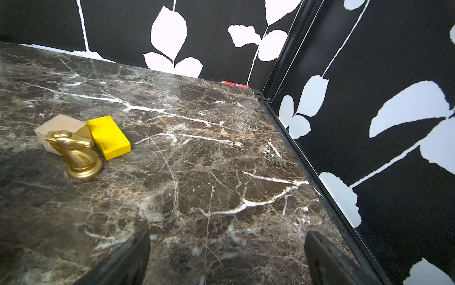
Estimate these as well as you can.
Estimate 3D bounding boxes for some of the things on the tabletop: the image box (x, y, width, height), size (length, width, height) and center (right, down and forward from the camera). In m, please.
1. gold chess knight: [45, 130, 57, 50], [0.033, 0.016, 0.050], [-0.147, 0.016, 0.153] m

